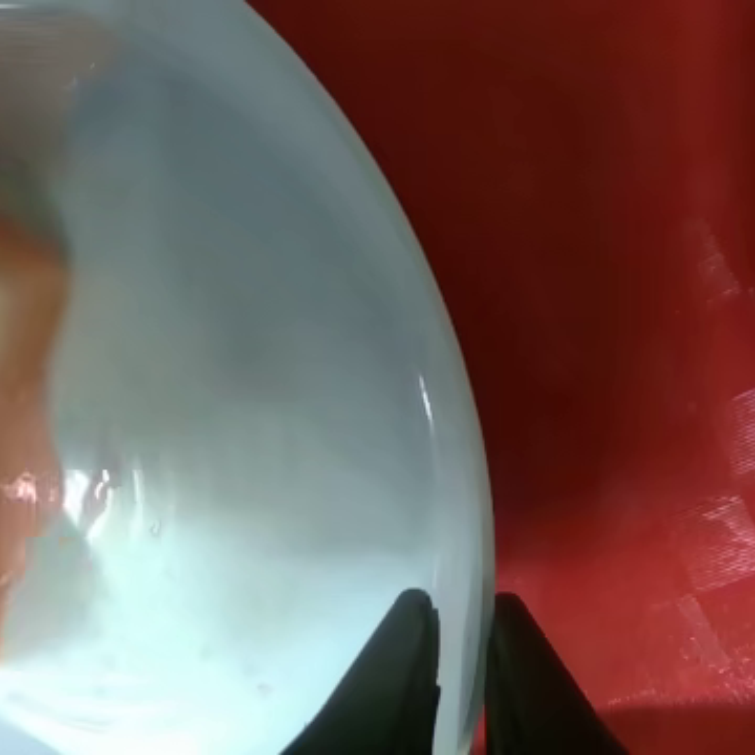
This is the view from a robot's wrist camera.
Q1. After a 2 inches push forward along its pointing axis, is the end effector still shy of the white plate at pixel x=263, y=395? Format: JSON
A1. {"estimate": false}

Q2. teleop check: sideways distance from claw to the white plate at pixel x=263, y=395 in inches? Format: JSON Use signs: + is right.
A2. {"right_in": -1.3}

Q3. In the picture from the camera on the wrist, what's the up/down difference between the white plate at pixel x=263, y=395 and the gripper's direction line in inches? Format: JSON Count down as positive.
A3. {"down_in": -0.8}

